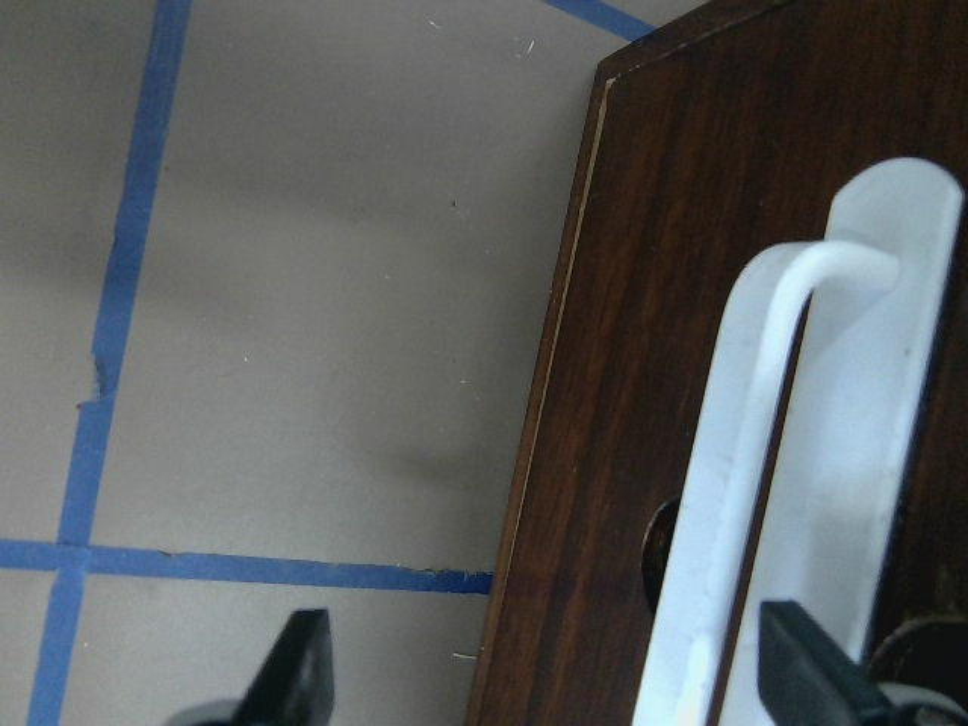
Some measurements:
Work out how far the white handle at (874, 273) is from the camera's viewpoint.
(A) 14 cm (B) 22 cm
A
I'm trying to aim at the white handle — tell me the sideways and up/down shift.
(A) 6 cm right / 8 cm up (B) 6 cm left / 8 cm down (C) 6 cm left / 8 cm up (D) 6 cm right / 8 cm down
A
